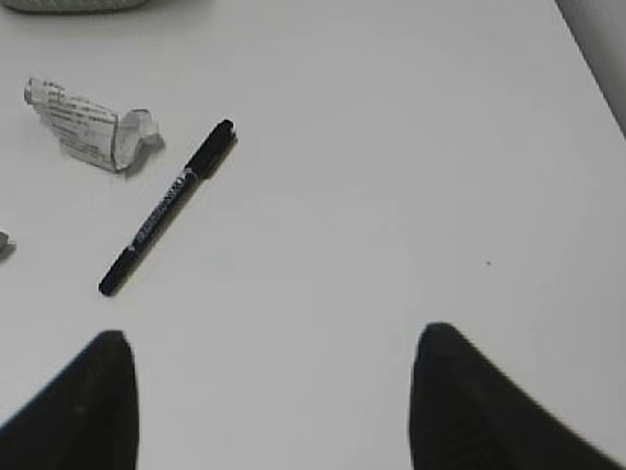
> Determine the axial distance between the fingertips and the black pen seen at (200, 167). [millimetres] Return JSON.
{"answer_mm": 315}
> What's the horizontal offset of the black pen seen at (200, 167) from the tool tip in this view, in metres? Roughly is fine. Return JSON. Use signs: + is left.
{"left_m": 0.04}
